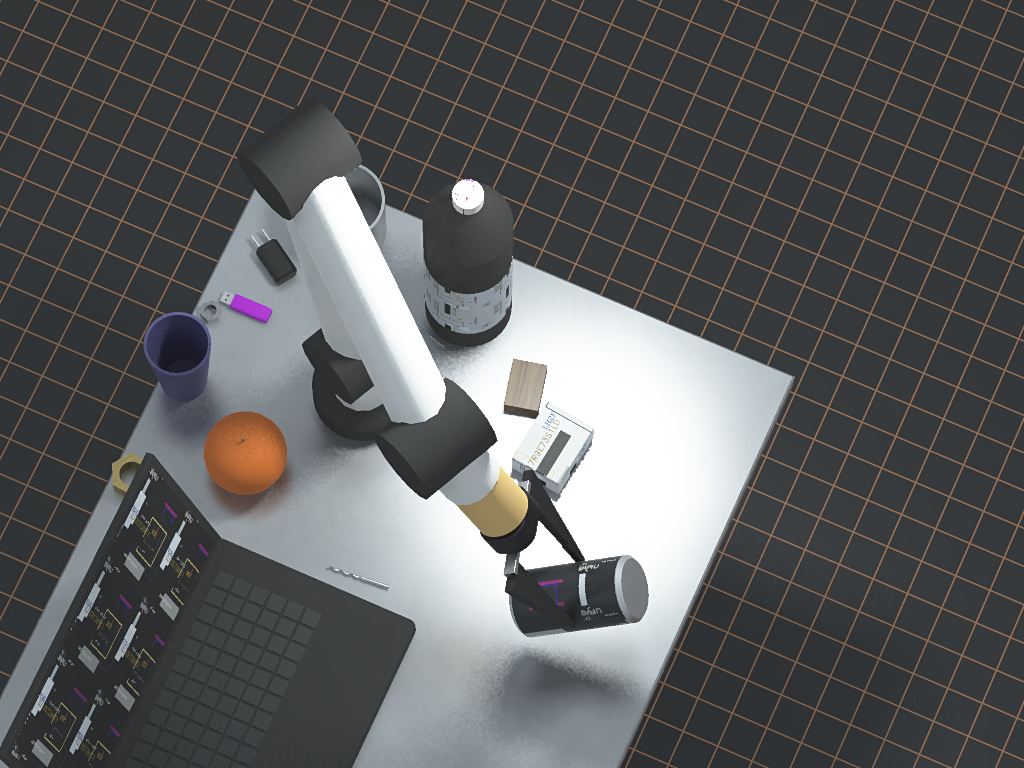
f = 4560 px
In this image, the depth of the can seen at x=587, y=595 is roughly four hundred thirty-five centimetres.
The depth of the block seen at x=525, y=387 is four hundred fifty-seven centimetres.
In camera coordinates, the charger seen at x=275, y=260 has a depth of four hundred sixty-one centimetres.
